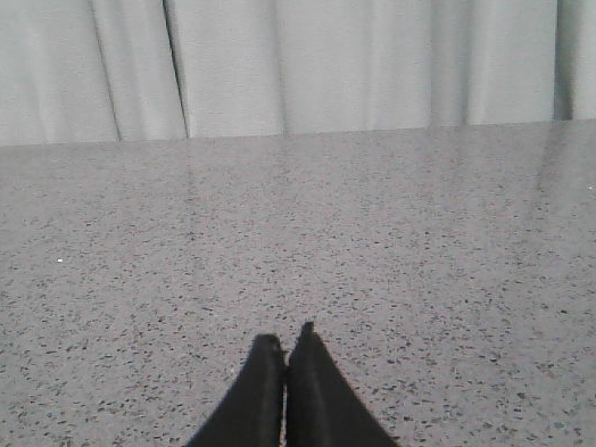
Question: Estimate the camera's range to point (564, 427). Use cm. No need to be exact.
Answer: Approximately 21 cm

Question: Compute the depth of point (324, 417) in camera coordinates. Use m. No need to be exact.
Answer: Approximately 0.08 m

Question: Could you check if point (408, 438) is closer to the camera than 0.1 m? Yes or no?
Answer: No

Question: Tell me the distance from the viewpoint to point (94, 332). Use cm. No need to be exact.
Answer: Approximately 28 cm

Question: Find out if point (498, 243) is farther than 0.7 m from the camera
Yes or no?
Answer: No

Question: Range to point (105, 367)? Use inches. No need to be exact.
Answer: Approximately 10 in

